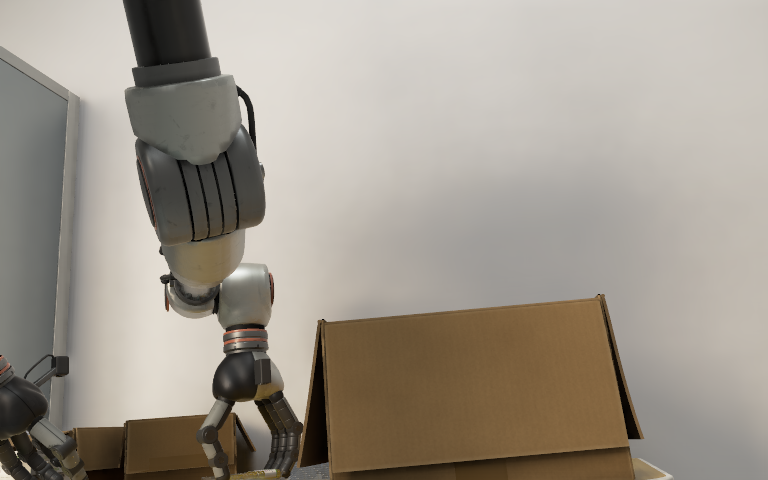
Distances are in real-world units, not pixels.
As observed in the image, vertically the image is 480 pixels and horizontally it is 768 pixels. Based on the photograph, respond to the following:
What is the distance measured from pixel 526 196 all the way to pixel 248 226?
0.63 m

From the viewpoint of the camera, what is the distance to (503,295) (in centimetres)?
107.8

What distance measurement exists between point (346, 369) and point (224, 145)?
0.24 meters

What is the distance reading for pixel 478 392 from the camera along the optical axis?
2.045ft

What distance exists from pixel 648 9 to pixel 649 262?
450mm

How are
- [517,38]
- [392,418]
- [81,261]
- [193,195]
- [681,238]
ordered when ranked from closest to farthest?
[193,195] < [392,418] < [681,238] < [517,38] < [81,261]

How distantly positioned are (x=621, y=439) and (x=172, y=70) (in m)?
0.51

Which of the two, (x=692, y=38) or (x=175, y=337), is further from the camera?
(x=175, y=337)

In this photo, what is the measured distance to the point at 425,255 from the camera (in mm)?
1133

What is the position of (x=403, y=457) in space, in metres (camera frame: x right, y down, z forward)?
(0.018, 0.200, 0.604)

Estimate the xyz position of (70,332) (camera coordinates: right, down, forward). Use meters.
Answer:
(-0.619, 0.183, 1.295)

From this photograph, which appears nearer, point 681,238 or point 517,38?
point 681,238

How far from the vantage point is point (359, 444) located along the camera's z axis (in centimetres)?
61.0

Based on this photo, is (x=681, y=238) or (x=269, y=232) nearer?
(x=681, y=238)

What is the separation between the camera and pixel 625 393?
2.078ft

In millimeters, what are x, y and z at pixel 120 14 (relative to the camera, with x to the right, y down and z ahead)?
(-595, -509, 1481)

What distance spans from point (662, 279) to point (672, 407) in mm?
192

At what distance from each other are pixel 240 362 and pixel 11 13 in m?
1.24

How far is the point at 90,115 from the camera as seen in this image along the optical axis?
1.43 m

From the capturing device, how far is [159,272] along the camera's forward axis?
1.27 metres

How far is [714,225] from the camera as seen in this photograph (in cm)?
101.6

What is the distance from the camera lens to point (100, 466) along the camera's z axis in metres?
1.03

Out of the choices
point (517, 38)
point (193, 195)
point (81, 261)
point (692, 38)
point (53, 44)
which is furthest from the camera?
point (53, 44)
